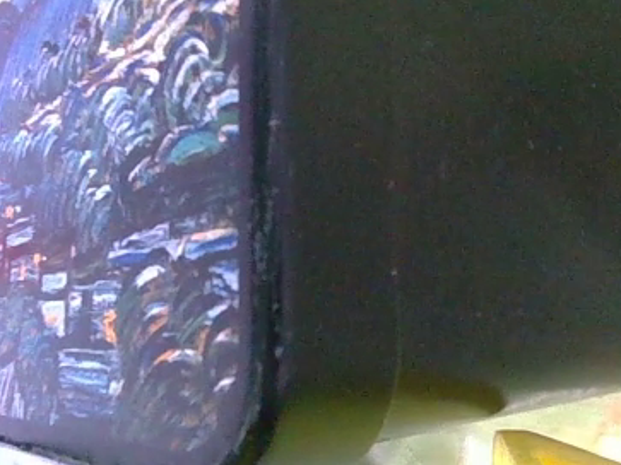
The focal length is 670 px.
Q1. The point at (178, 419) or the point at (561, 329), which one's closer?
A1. The point at (178, 419).

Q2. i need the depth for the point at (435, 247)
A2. Roughly 6.9 centimeters from the viewpoint.

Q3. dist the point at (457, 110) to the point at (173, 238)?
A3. ~3.4 centimeters

